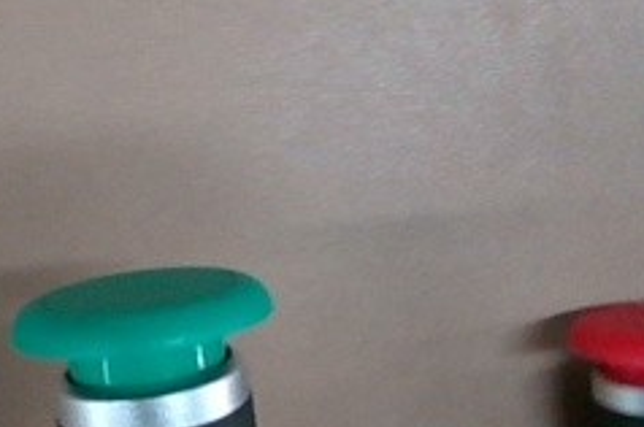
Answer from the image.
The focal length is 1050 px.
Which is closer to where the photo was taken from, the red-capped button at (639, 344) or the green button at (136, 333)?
the green button
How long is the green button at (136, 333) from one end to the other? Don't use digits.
thirty-six millimetres
